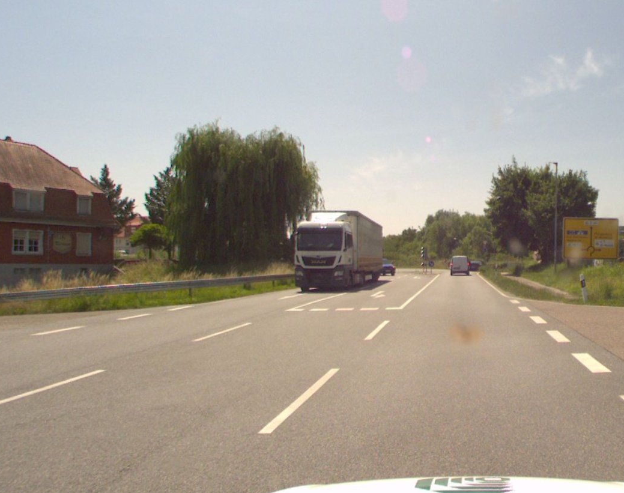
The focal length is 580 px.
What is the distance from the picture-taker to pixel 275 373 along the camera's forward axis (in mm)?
8084

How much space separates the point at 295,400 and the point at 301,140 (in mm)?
48900

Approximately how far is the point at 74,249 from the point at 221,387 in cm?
5560

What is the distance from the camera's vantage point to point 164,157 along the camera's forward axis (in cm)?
5576

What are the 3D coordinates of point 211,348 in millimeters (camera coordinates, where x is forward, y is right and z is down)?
(10793, -1595, 1755)

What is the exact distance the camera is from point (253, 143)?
54984 mm

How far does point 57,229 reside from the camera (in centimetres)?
5863

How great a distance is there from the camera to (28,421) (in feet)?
21.4

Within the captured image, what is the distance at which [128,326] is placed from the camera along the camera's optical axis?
49.6ft

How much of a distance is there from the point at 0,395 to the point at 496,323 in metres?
8.92

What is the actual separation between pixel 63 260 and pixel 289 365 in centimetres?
5433

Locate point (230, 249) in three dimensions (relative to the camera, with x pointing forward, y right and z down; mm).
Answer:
(55772, -6582, 331)

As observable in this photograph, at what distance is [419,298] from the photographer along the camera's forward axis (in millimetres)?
21024

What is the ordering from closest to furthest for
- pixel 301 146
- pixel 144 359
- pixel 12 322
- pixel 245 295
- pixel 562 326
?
pixel 144 359 → pixel 562 326 → pixel 12 322 → pixel 245 295 → pixel 301 146

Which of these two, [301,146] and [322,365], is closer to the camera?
[322,365]

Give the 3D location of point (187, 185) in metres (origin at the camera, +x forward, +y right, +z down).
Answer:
(56.81, -10.32, -5.39)

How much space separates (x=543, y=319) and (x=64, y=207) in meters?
53.6

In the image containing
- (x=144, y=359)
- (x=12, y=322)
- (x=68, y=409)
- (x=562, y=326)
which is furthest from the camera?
(x=12, y=322)

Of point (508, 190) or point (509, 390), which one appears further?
point (508, 190)

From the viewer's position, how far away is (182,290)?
2623 cm

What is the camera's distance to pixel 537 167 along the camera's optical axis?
53958 millimetres

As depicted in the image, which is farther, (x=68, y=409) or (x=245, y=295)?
(x=245, y=295)

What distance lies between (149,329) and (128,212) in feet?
217
